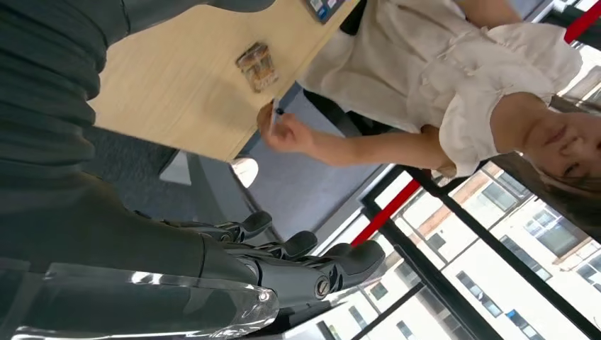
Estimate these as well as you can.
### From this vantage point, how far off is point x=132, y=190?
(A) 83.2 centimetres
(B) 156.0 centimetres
B

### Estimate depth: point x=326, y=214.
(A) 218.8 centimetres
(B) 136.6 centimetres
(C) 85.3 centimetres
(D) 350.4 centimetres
D

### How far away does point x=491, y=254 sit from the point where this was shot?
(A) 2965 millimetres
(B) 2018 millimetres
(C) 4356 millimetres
A

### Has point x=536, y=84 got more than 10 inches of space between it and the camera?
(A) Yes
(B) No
A

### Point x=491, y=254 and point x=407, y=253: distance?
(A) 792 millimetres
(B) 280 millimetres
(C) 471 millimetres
A

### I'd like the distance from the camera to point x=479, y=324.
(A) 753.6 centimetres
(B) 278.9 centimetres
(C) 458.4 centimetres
B

